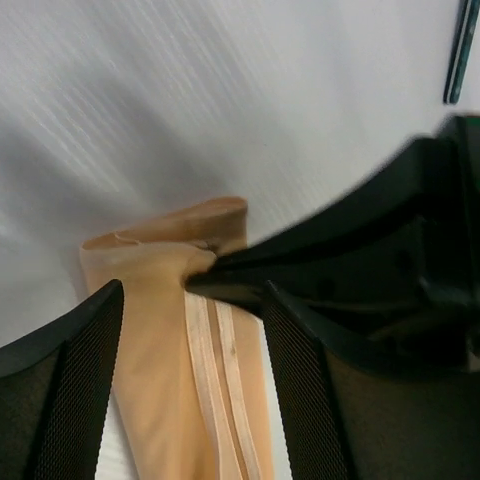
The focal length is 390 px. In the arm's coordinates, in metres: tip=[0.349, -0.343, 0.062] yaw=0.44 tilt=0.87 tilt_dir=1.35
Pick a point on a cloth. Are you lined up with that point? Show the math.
Cloth: pixel (160, 385)
Where the gripper would land if lowered straight down: (143, 266)
Offset right in the picture ≈ 0.007 m
Offset up in the picture ≈ -0.063 m
Picture right, in the arm's axes = (cos(yaw), sin(yaw)) = (cos(0.44), sin(0.44)) = (0.905, 0.426)
Picture up, in the arm's axes = (-sin(yaw), cos(yaw)) = (-0.426, 0.905)
Move = offset right × picture right + offset up × picture up = 0.007 × (0.905, 0.426) + (-0.063) × (-0.426, 0.905) = (0.033, -0.054) m
New position = tip + move = (0.349, -0.343) + (0.033, -0.054) = (0.382, -0.397) m
Distance to move = √(0.033² + (-0.054)²) = 0.063 m
Lined up (within 0.02 m)? 0.063 ≥ 0.02, so no
